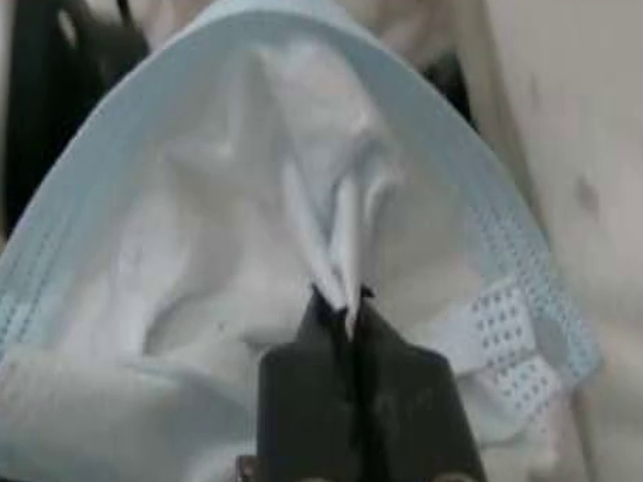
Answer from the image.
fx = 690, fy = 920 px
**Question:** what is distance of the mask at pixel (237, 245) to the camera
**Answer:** Measured from the camera, the mask at pixel (237, 245) is 14.5 cm away.

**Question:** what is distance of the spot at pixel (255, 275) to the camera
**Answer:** Measured from the camera, the spot at pixel (255, 275) is 14.4 cm away.

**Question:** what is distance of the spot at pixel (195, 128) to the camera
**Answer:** Measured from the camera, the spot at pixel (195, 128) is 14.8 cm away.

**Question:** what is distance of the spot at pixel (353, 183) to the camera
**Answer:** Measured from the camera, the spot at pixel (353, 183) is 14.4 cm away.

